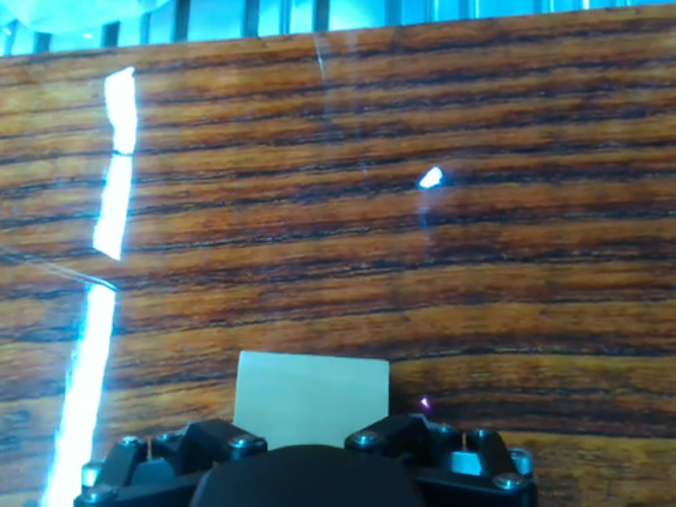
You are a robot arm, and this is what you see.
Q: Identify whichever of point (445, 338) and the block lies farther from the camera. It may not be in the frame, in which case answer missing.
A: Point (445, 338).
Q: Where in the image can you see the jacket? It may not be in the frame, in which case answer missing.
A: missing
